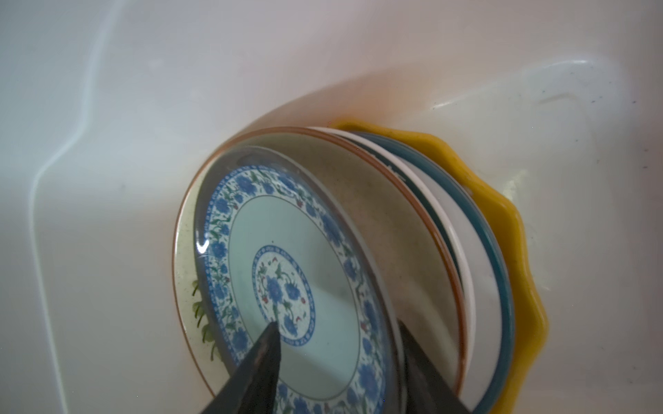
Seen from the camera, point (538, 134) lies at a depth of 6 inches.
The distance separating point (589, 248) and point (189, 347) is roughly 10 inches.
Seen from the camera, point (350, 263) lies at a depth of 3 inches.
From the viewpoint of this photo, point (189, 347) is 6 inches away.
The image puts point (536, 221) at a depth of 6 inches.
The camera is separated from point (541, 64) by 5 inches.
